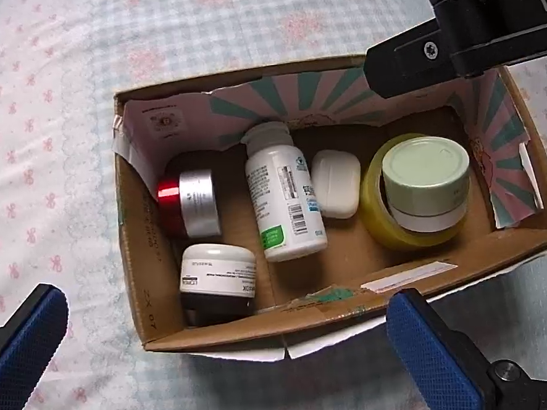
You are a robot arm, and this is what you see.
Query: How wide is the white bottle from the gripper's point of view in cm?
Result: Approximately 4.6 centimeters
Query: What is the true 3D distance from the cardboard box at [178, 117] to the white bottle at [278, 176] in cm?
Result: Approximately 8.6 centimeters
